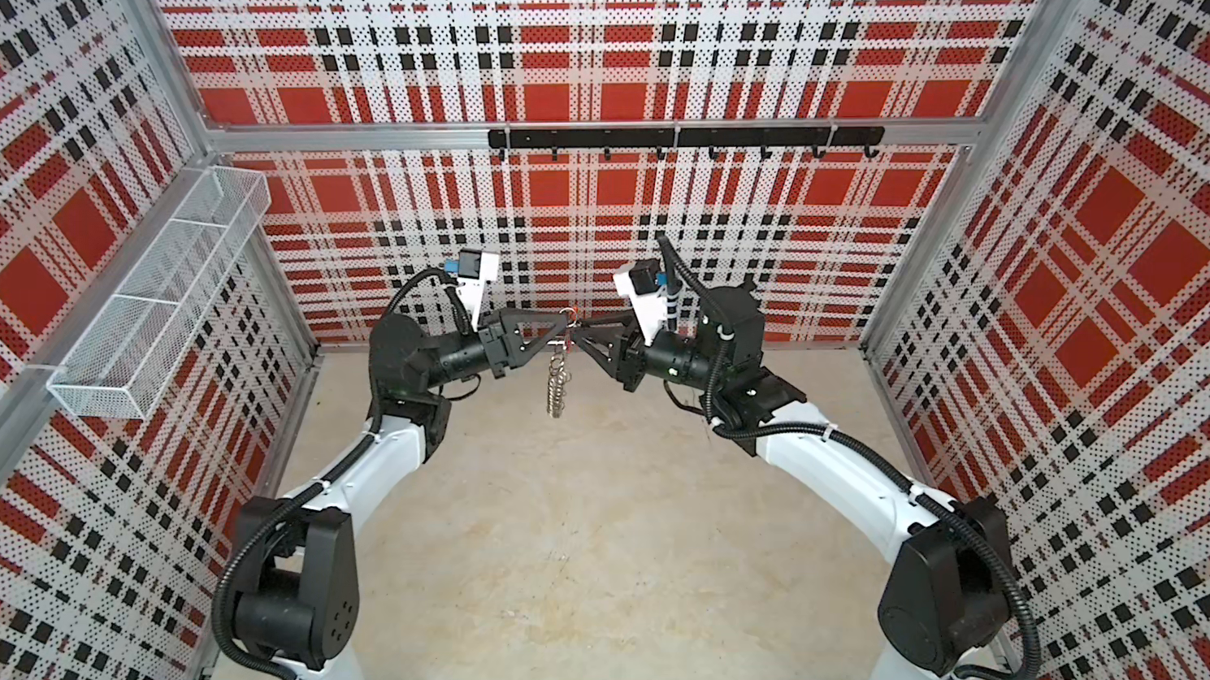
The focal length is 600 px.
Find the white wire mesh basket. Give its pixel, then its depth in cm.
(231, 201), 93.7 cm
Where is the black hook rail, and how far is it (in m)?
(609, 138), 0.910 m
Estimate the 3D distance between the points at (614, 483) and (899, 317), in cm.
67.1
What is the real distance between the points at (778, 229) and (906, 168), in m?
0.215
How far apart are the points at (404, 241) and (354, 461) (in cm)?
64.6
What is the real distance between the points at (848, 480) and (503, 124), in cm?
71.4
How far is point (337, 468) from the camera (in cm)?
54.7
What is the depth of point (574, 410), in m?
1.111
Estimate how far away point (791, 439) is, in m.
0.582
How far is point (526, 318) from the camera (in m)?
0.706
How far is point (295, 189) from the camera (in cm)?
101.2
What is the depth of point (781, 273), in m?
1.176
